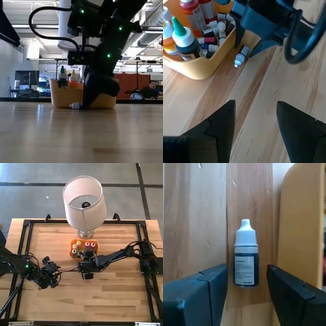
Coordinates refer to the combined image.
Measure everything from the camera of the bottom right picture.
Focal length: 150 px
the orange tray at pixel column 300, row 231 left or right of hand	Right.
